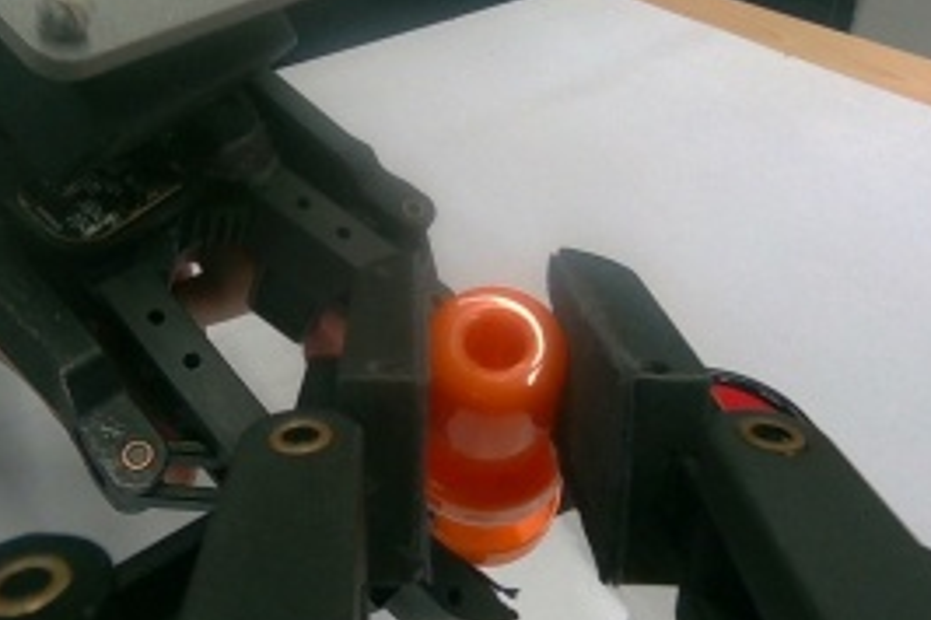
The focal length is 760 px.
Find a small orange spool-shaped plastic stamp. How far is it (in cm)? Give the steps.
Pixel: (498, 348)
Edges: (492, 562), (500, 289)
Size in the image = sqrt((500 - 492)^2 + (562 - 289)^2) = 273 px
Physical size: about 3.4 cm
Depth = focal length * physical size / size in the image = 760 * 3.4 / 273 = 9.5 cm
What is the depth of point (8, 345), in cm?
12.6
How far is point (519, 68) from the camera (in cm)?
48.5
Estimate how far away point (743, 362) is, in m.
0.270
